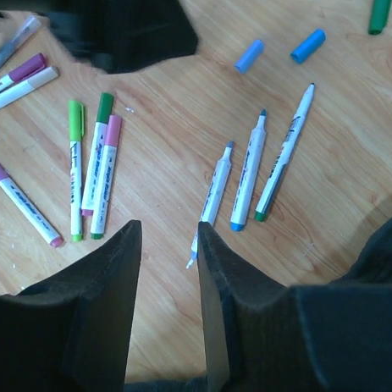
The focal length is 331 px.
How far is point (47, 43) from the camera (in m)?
0.349
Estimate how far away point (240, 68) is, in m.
0.301
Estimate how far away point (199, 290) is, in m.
0.310
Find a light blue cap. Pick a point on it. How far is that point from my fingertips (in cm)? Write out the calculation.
Where the fingertips would meet: at (168, 230), depth ≈ 14.9 cm
Light blue cap: at (249, 55), depth ≈ 29.6 cm
Ahead = object depth - fingertip depth = 29.6 - 14.9 = 14.7 cm
Right of the fingertips ≈ 6.6 cm
Down from the fingertips ≈ -13.8 cm
Total distance = √(ahead² + right² + down²) = √(14.7² + 6.6² + (-13.8)²) = 21.2 cm
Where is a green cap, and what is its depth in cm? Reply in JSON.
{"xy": [379, 9], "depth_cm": 27.7}
